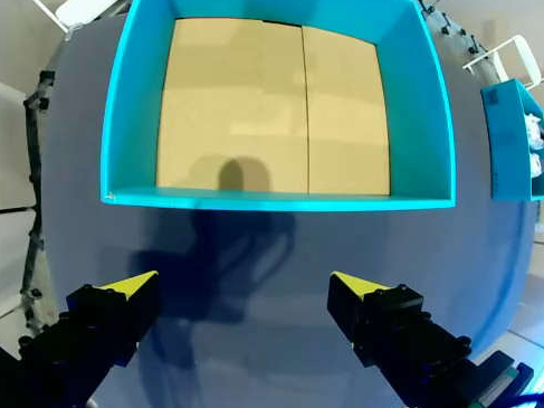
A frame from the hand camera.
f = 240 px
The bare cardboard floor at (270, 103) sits 31 centimetres from the camera.
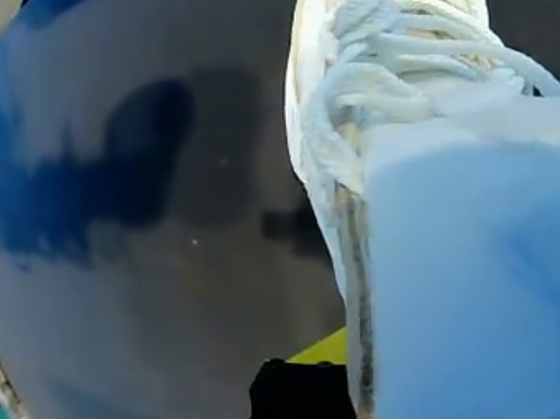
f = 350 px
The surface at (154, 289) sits 27 centimetres from the camera.
